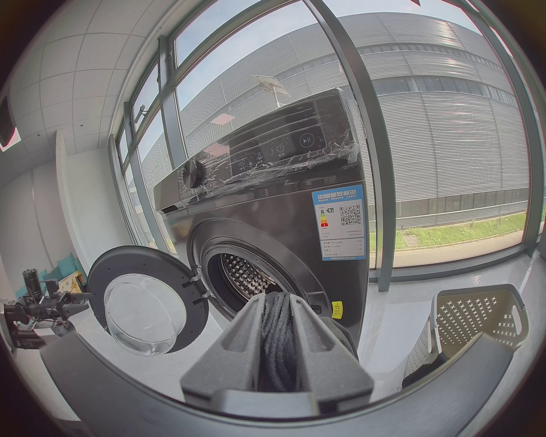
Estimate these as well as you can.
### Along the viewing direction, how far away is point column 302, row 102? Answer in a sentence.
The camera is 164 millimetres from point column 302, row 102.

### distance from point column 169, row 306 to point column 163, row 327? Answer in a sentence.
My estimate is 70 millimetres.

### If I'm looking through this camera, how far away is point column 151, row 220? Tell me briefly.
2130 millimetres or so.

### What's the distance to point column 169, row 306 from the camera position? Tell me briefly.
Around 360 millimetres.

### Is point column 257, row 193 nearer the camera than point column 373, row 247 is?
yes

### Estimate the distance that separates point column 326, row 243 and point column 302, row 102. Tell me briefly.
~203 millimetres

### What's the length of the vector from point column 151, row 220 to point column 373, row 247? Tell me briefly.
Approximately 3030 millimetres.

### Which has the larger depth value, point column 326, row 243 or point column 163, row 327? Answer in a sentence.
It would be point column 163, row 327.

